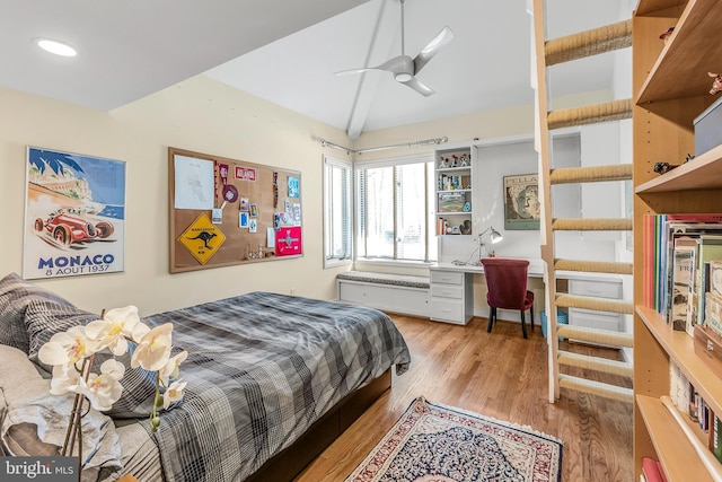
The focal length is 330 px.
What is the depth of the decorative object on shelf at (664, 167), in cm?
112.0
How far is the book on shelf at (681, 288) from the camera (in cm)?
96.7
